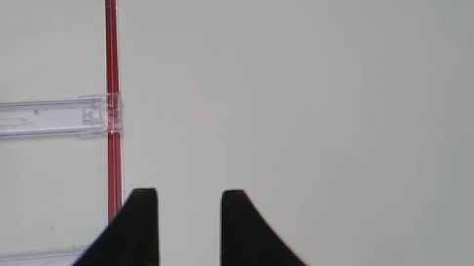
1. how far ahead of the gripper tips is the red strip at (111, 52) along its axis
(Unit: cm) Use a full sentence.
The fingertips would draw level with the red strip at (111, 52) after a forward move of 33.1 cm.
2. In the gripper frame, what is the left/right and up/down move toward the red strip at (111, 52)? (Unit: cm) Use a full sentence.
The alignment correction needed for the red strip at (111, 52) in the gripper's frame is 7.2 cm to the left and 5.2 cm down.
